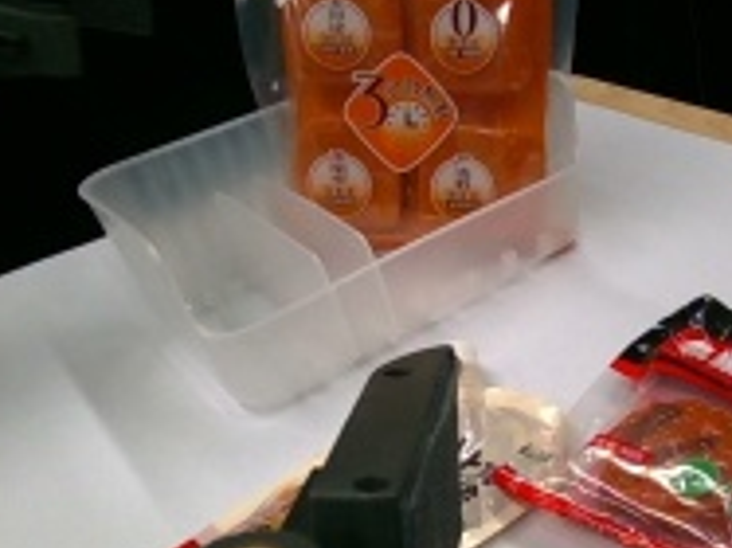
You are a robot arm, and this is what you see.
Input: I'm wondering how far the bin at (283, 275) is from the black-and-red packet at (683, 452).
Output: Approx. 9.3 inches.
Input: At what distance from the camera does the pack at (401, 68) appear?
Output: Approx. 18.4 inches.
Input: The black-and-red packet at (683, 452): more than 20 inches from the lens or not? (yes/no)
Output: No.
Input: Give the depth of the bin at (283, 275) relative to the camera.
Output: Approx. 17.9 inches.
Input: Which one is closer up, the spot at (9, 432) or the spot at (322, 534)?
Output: The spot at (322, 534).
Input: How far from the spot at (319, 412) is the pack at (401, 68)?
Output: Approx. 7.4 inches.
